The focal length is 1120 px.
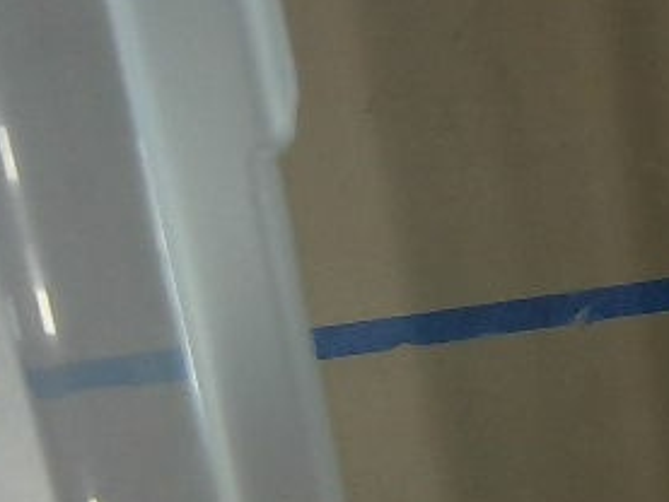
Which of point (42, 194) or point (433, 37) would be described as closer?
point (433, 37)

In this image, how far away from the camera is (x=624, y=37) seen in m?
0.30

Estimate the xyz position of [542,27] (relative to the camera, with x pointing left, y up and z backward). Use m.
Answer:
(-0.056, 0.061, -0.302)

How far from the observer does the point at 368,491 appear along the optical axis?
0.34m

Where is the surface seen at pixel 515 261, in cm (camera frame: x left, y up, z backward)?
(-5.2, -0.3, -32.1)

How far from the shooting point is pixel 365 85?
1.023 ft

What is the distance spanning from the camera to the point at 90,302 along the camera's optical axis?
13.30 inches

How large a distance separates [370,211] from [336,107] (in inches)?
1.22

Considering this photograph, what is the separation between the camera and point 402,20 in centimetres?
30.6

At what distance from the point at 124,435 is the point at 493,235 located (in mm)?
125

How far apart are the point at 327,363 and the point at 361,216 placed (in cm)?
4.6

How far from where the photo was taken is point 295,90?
1.031ft

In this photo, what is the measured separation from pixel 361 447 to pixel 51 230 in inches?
4.27

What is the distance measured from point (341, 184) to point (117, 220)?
6.4cm

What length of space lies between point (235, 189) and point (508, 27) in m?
0.09

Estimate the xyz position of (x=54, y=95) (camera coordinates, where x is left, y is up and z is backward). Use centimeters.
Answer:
(7.6, 4.3, -32.2)

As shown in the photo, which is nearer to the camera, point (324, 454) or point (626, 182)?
point (626, 182)

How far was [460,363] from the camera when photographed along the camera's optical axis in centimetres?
33.1

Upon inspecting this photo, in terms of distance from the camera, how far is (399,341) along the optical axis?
1.085 ft

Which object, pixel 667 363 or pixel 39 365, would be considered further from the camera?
pixel 39 365

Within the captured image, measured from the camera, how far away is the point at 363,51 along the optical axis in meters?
0.31
